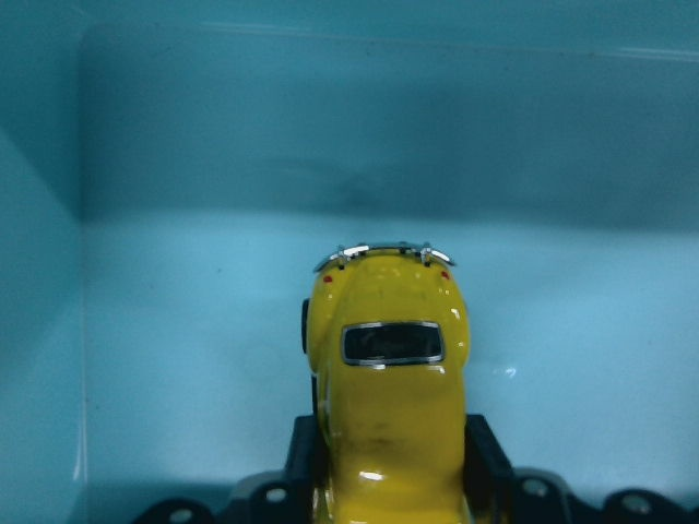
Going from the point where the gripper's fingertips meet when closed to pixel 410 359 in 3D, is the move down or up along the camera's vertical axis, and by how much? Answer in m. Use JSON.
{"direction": "up", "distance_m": 0.034}

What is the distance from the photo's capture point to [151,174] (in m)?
0.175

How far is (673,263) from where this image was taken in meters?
0.185

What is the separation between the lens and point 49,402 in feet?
0.561

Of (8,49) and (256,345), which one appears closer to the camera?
(8,49)

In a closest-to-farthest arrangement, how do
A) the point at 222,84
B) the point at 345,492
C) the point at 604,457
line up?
1. the point at 345,492
2. the point at 222,84
3. the point at 604,457

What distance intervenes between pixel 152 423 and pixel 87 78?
12.6 centimetres

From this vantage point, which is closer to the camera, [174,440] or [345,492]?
[345,492]

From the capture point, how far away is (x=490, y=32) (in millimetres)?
172

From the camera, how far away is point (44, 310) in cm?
16.5

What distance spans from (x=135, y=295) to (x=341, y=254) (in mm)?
82

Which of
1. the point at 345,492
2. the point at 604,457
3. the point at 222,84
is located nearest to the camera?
the point at 345,492

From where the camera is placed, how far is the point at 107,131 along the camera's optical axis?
0.569 feet

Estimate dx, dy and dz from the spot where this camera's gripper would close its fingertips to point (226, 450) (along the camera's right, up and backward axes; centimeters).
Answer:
(-6.0, -1.3, -3.2)

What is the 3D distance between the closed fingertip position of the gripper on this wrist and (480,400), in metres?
0.049

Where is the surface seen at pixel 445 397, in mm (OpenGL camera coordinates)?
(23, -36, -131)

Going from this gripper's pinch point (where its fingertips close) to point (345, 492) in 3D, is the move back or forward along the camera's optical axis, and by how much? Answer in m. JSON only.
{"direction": "back", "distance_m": 0.032}

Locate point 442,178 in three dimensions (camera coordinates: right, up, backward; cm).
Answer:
(3.0, 2.8, -17.6)

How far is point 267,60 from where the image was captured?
17.0 centimetres

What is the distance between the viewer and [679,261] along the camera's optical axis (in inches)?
7.30

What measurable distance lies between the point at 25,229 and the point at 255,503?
11.1 cm

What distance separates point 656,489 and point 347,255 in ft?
0.529

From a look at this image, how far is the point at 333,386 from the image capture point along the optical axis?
13.2cm

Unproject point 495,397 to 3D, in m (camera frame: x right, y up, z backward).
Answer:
(0.053, -0.053, -0.191)

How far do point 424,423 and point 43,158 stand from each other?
141mm

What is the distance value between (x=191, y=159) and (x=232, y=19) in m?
0.049

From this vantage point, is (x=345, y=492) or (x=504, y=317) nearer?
(x=345, y=492)
